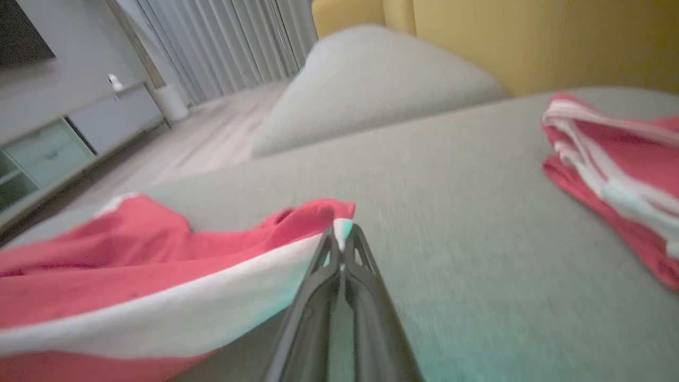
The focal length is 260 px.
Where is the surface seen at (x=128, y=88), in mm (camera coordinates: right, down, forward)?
(-1883, -1104, 2254)

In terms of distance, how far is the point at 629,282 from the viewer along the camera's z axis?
0.400 feet

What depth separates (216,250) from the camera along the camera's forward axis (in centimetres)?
18.8

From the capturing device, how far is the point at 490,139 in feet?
0.82

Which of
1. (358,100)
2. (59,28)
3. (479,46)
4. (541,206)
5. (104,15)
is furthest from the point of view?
(104,15)

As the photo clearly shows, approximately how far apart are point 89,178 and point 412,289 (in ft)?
9.54

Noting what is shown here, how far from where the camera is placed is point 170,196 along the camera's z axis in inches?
13.51

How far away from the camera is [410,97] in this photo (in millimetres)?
506

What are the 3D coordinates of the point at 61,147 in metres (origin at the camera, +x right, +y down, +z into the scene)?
(-1.887, -0.442, 1.683)

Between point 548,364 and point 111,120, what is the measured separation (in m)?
2.88

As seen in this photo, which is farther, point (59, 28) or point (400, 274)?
point (59, 28)

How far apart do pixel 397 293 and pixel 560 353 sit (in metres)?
0.08

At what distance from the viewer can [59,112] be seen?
6.472ft

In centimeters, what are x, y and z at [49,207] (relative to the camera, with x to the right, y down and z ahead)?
(-208.9, -3.4, 178.4)

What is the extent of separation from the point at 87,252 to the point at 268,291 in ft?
0.61

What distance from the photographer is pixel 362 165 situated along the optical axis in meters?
0.27

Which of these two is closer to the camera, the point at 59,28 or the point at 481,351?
the point at 481,351

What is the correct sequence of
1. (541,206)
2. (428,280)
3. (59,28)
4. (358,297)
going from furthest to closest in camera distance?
1. (59,28)
2. (541,206)
3. (428,280)
4. (358,297)

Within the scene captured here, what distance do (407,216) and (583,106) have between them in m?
0.14

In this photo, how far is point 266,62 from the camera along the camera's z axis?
10.744 feet

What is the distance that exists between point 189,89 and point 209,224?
13.537ft

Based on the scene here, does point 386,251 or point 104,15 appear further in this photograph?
point 104,15

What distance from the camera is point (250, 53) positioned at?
3.22 metres
